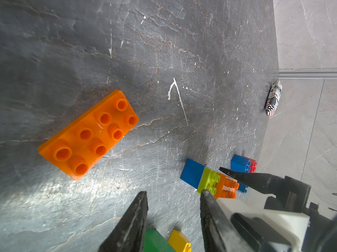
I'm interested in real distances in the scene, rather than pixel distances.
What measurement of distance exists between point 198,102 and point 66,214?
0.185m

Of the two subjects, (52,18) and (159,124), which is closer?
(52,18)

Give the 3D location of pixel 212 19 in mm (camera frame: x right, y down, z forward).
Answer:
(64, -144, 195)

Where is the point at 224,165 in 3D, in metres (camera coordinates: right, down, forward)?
(0.139, 0.091, 0.351)

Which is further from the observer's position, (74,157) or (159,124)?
(159,124)

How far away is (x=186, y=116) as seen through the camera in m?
0.197

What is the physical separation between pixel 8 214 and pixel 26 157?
1.30 inches

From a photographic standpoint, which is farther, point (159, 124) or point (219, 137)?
point (219, 137)

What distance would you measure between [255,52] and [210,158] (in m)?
0.293

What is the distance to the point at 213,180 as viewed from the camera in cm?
18.3

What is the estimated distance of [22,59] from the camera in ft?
0.260

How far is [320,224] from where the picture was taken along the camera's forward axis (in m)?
0.132

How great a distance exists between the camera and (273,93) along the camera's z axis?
0.574 metres

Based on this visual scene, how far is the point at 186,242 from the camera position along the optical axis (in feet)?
0.705

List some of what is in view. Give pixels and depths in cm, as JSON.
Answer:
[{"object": "can", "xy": [273, 98], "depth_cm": 56.4}]

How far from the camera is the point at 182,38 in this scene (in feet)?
0.529

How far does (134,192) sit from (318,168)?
2.841ft

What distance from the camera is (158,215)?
19.8 cm
